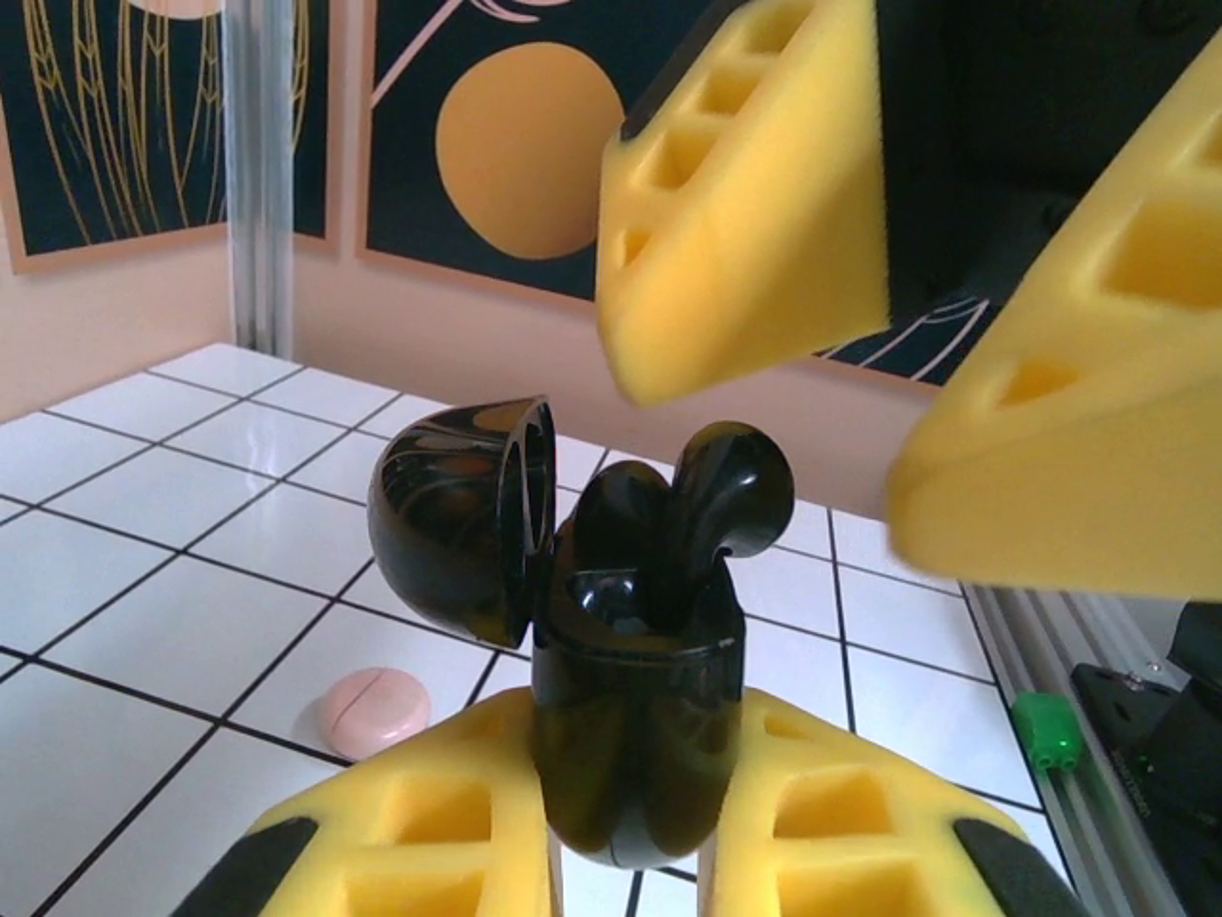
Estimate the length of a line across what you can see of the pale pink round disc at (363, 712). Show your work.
Actual size ≈ 4.9 cm
Endpoints: (320, 734), (420, 684)
Apparent size = sqrt((420 - 320)^2 + (734 - 684)^2) = 112 px
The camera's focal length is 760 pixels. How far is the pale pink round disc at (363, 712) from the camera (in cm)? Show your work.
Depth = focal length * actual size / apparent size = 760 * 4.9 / 112 = 33.3 cm
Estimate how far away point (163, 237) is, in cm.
63.4
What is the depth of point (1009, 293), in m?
0.135
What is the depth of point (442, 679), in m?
0.395
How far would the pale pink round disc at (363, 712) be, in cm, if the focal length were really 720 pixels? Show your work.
Depth = focal length * actual size / apparent size = 720 * 4.9 / 112 = 31.5 cm
